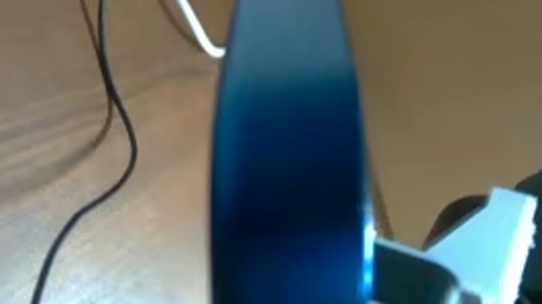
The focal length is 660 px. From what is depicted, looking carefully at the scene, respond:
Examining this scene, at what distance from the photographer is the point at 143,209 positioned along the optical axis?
1.713 feet

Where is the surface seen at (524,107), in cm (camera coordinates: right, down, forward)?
(33.9, -6.0, 86.9)

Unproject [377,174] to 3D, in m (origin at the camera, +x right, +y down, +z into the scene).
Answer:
(0.162, 0.033, 1.002)

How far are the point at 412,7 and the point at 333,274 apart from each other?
87.4cm

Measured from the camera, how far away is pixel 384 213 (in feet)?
3.343

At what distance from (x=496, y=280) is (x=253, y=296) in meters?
0.106

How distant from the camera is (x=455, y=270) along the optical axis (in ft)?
0.502

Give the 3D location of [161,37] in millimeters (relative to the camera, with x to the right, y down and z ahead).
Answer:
(-95, -101, 580)

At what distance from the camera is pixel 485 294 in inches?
5.83

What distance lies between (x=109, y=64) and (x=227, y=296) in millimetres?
477

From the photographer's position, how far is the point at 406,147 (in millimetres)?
966

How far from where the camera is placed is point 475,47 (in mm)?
868

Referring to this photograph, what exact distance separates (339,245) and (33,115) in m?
0.415

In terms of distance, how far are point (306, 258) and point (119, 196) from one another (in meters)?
0.458

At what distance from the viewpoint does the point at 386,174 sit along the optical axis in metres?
0.995

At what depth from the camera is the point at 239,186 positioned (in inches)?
2.30

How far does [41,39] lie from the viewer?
45.4cm
